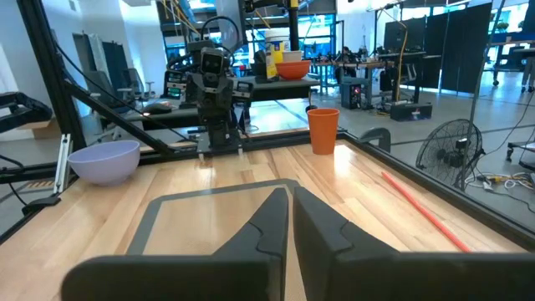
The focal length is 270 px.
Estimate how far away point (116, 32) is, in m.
4.69
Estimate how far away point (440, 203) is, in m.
0.44
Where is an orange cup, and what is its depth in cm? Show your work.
Position in the image: (323, 130)
Endpoints: (322, 108), (322, 155)
Size in the image = 155 - 108 = 47 px
Actual size ≈ 12.6 cm
Distance from the camera = focal length × actual size / size in the image = 270 × 12.6 / 47 = 72.4 cm
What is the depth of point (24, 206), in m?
0.55
